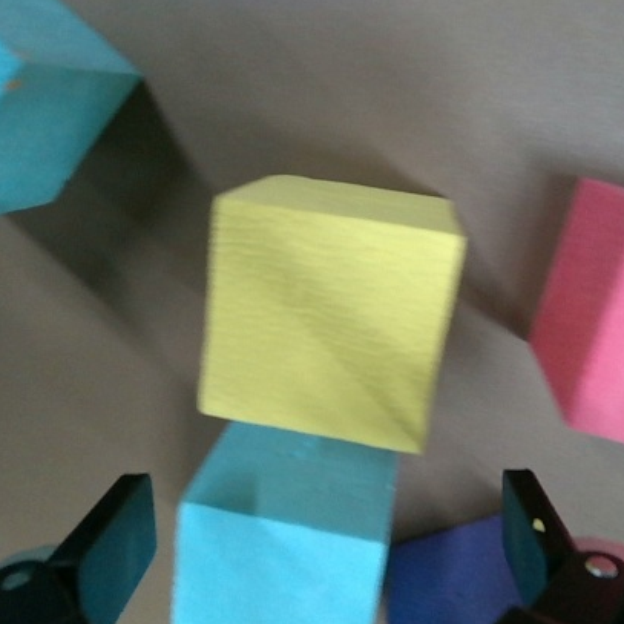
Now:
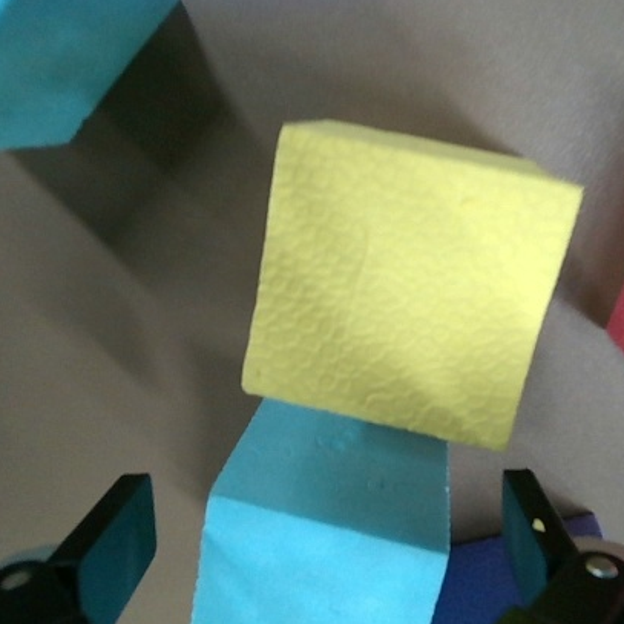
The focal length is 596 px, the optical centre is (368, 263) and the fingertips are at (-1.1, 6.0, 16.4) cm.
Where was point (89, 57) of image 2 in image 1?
[65, 136]
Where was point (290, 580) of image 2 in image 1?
[256, 572]
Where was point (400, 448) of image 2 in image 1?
[352, 454]
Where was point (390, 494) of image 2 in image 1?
[341, 495]
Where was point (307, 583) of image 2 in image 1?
[271, 574]
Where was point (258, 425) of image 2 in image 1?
[226, 440]
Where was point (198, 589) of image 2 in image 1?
[177, 584]
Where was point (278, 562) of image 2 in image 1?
[245, 557]
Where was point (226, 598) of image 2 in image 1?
[202, 590]
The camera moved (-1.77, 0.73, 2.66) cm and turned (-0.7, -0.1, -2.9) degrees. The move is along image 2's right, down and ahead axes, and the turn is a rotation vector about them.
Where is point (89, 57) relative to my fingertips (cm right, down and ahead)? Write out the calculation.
In image 1: (65, 136)
Lens distortion: small
Without the rotation = (65, 136) rotated by (0.7, 0.1, 2.9) degrees = (72, 113)
Shift in y = 113 − 57 = 56 px
Pixels from centre = 113 − 263 = -150 px
Depth = (focal length × move down − pixels from centre × move ahead) / shift = (596 × 0.73 − (-150) × 2.66) / 56 = (435.08 − (-399)) / 56 = 834.08 / 56 = 14.9 cm
Right of the camera = (x − centre x) × depth / focal length = (89 − 368) × 14.9 / 596 = -7.0 cm
Down from the camera = (y − centre y) × depth / focal length = (57 − 263) × 14.9 / 596 = -5.2 cm
Offset = (right, down, depth) − fingertips = (-7.0, -5.2, 14.9) − (-1.1, 6.0, 16.4) = (-5.9, -11.2, -1.5) cm
Between the fingers? no
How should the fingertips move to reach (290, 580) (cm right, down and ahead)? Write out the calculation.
In image 1: (256, 572)
Lens distortion: small
Without the rotation = (256, 572) rotated by (0.7, 0.1, 2.9) degrees = (243, 557)
Shift in x = 243 − 290 = -47 px
Pixels from centre = 243 − 368 = -125 px
Depth = (focal length × move right − pixels from centre × move ahead) / shift = (596 × (-1.77) − (-125) × 2.66) / (-47) = (-1054.92 − (-332.5)) / (-47) = -722.42 / (-47) = 15.4 cm
Right of the camera = (x − centre x) × depth / focal length = (290 − 368) × 15.4 / 596 = -2.0 cm
Down from the camera = (y − centre y) × depth / focal length = (580 − 263) × 15.4 / 596 = 8.2 cm
Offset = (right, down, depth) − fingertips = (-2.0, 8.2, 15.4) − (-1.1, 6.0, 16.4) = (-0.9, 2.2, -1.0) cm
Between the fingers? no
